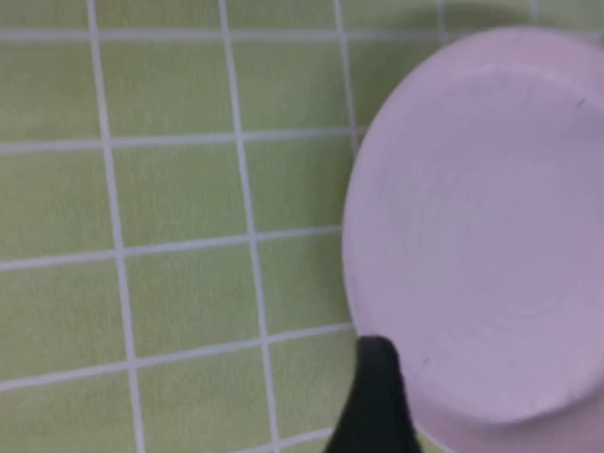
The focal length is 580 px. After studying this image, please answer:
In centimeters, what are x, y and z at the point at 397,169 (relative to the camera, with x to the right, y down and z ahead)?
(4.0, -2.4, 24.5)

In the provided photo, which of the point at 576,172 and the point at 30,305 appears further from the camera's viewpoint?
the point at 576,172

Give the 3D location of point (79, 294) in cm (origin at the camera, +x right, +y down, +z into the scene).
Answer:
(-7.5, 2.3, 19.8)

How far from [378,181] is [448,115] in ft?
0.15

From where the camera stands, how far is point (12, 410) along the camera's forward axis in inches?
7.48

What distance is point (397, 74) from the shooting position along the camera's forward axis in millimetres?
251

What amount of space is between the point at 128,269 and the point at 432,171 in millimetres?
131

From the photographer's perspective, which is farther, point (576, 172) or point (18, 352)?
point (576, 172)

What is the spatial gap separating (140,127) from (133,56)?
0.03 metres

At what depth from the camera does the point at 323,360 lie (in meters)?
0.23

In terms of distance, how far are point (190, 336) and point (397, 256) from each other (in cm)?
9.0

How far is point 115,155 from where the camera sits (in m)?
0.20

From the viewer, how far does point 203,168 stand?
0.22m

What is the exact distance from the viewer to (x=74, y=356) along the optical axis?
19.8cm

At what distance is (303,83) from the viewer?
9.12 inches

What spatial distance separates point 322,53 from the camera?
9.28 inches

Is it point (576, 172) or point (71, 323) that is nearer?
point (71, 323)

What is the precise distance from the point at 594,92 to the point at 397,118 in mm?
98

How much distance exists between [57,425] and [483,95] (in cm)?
21.0

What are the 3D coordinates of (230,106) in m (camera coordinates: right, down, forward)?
(-0.027, -0.045, 0.221)

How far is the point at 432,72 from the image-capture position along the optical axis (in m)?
0.24
